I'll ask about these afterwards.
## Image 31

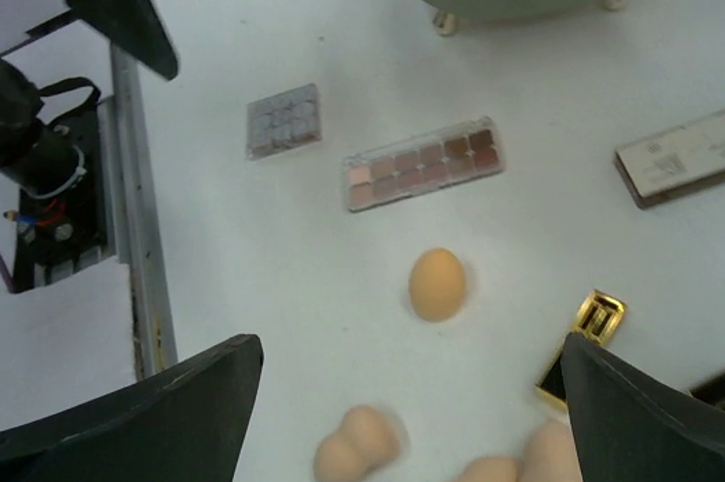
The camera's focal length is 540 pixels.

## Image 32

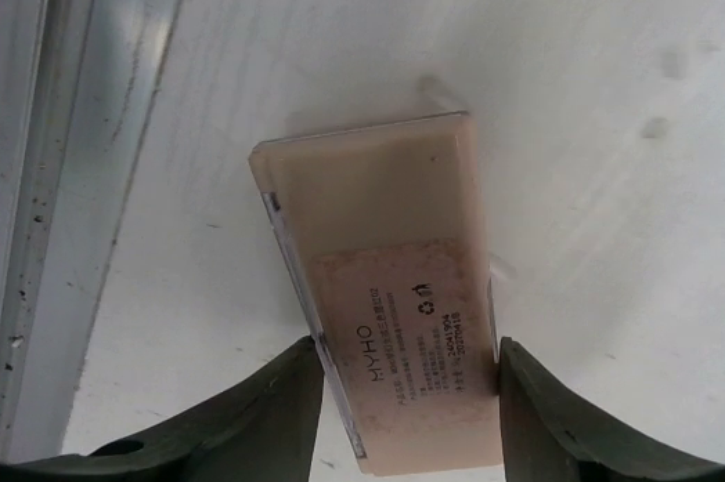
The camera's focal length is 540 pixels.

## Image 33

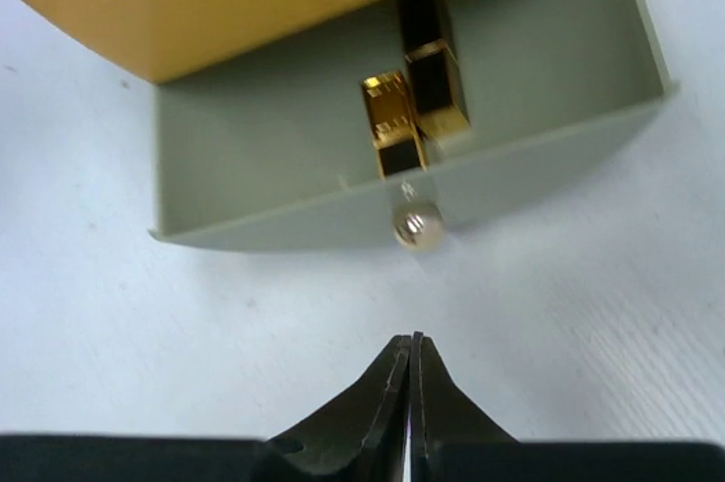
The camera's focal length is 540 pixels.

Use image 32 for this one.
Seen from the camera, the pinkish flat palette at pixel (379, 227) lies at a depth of one hundred twenty-three millimetres.
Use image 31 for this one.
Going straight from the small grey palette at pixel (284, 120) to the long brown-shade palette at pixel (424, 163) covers one hundred fifty-five millimetres.
